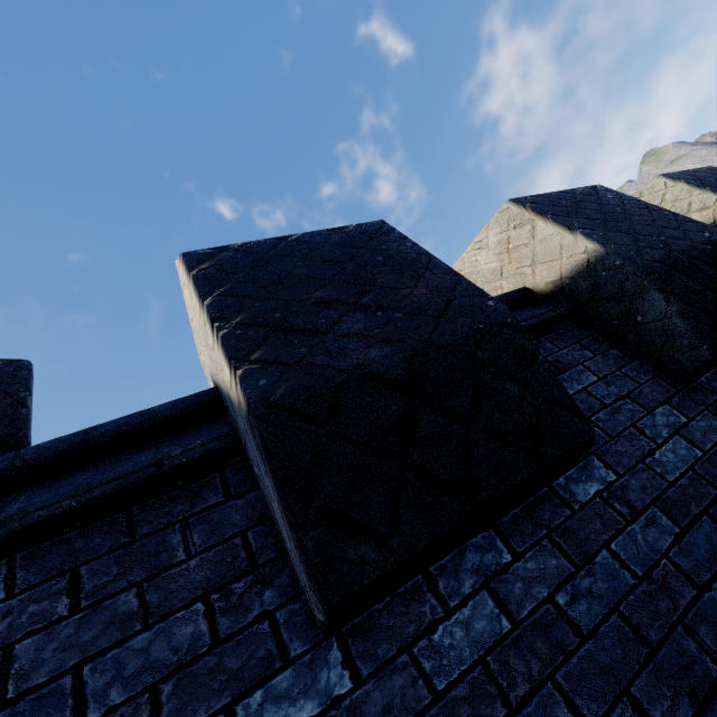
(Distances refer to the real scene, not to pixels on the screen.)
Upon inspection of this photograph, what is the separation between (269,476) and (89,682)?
31.0 inches

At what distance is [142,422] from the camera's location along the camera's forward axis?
175 cm

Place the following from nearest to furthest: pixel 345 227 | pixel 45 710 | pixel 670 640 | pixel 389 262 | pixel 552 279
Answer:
pixel 45 710 → pixel 670 640 → pixel 389 262 → pixel 345 227 → pixel 552 279

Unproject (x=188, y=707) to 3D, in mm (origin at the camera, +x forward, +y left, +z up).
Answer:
(1054, 499, -1026)

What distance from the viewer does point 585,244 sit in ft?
8.32

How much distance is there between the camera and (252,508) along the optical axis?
1.48m

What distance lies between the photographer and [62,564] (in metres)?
1.28

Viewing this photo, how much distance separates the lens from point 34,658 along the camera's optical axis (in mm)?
1100

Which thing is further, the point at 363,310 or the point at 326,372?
the point at 363,310

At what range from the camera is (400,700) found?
1.10 m

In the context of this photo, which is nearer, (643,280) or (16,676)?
(16,676)

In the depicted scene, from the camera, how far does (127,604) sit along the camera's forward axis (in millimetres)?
1216

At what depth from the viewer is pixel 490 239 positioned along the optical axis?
10.5ft

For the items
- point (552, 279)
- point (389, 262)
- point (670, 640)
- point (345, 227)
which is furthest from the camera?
point (552, 279)

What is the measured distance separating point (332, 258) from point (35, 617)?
6.11 ft

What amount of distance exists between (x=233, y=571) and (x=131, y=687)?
0.38m

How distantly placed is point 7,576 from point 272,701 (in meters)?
1.01

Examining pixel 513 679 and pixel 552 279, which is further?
pixel 552 279

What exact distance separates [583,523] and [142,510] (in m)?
1.85

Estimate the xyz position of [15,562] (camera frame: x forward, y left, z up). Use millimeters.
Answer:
(1272, 1219, -726)

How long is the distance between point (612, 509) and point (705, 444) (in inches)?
32.6

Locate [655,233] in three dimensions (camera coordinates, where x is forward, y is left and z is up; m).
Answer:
(2.69, -2.23, 0.94)

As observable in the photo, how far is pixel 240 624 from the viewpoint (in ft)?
3.95
